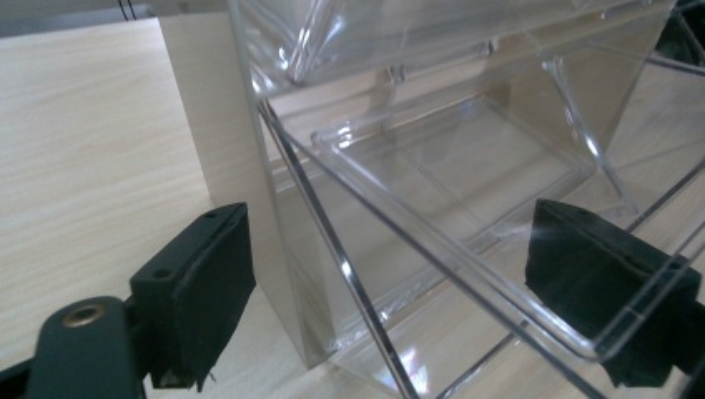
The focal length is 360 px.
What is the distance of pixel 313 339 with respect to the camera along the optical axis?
165mm

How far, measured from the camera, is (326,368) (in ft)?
0.56

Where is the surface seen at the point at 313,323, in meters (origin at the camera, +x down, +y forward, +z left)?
(0.057, 0.167, 0.018)

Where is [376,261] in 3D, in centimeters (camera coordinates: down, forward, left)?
(3.6, 21.0, -1.4)

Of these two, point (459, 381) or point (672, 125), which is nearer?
point (459, 381)

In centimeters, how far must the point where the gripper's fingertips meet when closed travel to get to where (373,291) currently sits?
9.3

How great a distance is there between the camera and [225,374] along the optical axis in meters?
0.16

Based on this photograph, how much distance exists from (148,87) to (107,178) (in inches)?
4.13

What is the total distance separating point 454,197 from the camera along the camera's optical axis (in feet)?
0.83

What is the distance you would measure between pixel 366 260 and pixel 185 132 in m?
0.17

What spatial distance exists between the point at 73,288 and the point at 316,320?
125 mm

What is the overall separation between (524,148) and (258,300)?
0.779 feet

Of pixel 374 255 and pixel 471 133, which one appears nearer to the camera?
pixel 374 255

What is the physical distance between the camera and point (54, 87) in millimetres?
284

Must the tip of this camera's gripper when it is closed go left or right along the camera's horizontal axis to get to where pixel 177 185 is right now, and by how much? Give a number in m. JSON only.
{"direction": "left", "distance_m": 0.123}

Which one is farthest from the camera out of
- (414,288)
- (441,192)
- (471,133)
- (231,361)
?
(471,133)

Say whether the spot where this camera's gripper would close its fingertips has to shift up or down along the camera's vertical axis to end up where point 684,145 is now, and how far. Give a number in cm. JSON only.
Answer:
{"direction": "up", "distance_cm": 5.7}

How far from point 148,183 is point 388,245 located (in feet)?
0.52

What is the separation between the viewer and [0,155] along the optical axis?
0.23 m

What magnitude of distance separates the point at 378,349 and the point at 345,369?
19 millimetres

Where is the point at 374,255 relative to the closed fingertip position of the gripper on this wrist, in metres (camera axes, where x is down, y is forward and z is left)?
(0.025, 0.099, -0.003)

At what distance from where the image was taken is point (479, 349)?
183mm

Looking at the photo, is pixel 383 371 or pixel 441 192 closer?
pixel 383 371

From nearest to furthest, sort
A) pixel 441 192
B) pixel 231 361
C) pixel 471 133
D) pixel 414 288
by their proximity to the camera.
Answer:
pixel 231 361 → pixel 414 288 → pixel 441 192 → pixel 471 133

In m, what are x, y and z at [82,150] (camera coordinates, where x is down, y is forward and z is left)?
(-0.034, 0.244, 0.184)

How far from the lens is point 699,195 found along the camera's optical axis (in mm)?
281

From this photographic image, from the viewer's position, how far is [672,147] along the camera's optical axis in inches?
12.80
